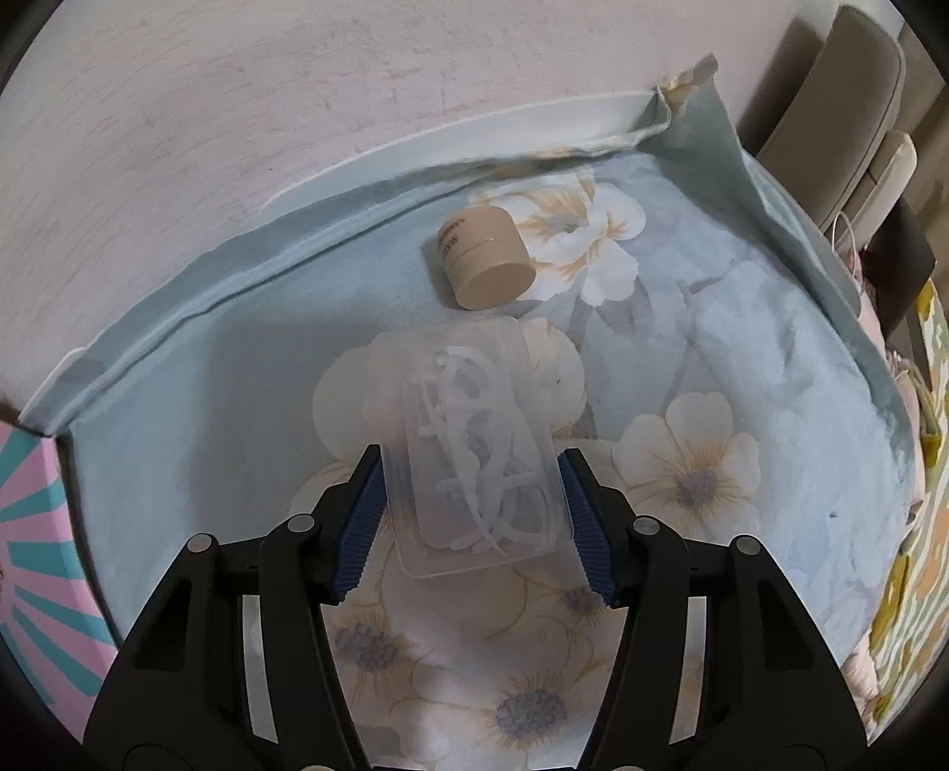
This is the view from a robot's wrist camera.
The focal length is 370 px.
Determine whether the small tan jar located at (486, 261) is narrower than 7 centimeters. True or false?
true
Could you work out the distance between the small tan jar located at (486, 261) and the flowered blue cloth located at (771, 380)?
The small tan jar located at (486, 261) and the flowered blue cloth located at (771, 380) are 15.8 centimeters apart.
